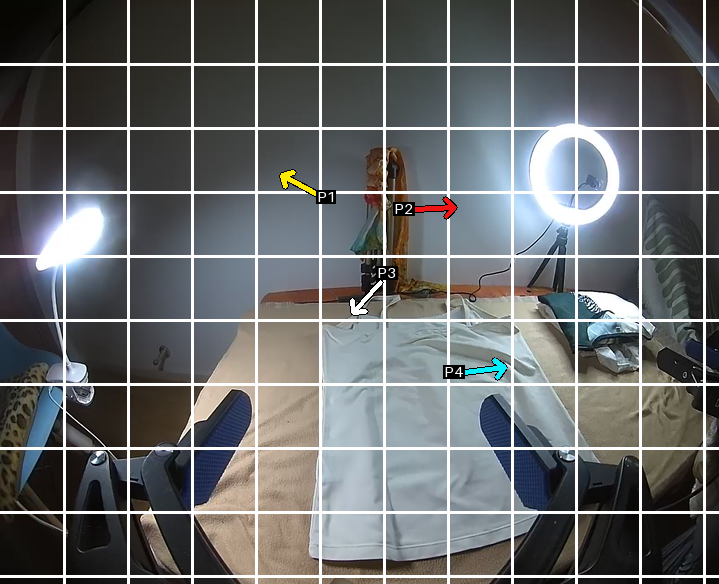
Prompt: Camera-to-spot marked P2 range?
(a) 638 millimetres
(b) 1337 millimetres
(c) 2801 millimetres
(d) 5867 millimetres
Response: a

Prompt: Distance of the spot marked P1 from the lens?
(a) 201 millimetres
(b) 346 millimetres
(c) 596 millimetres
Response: c

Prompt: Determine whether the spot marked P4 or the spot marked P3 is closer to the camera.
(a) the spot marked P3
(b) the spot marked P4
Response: b

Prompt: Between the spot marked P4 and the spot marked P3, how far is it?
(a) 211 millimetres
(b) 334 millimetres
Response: b

